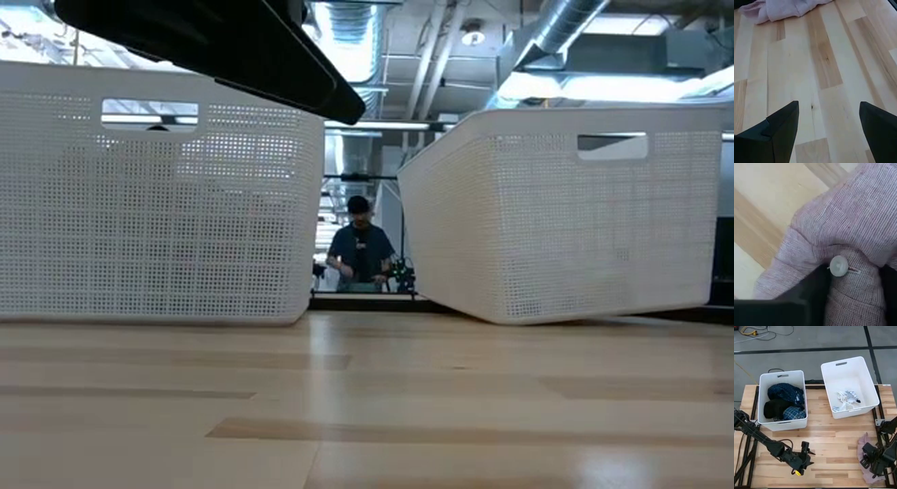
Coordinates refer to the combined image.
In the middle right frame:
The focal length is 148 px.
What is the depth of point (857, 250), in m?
0.09
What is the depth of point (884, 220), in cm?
7.8
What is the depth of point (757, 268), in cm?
12.3
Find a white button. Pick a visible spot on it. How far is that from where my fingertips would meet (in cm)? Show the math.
Where the fingertips would meet: at (850, 270), depth ≈ 10.9 cm
White button: at (837, 266), depth ≈ 8.6 cm
Ahead = object depth - fingertip depth = 8.6 - 10.9 = -2.3 cm
Right of the fingertips ≈ -0.9 cm
Down from the fingertips ≈ -0.6 cm
Distance = sqrt(ahead^2 + right^2 + down^2) = sqrt((-2.3)^2 + (-0.9)^2 + (-0.6)^2) = 2.5 cm
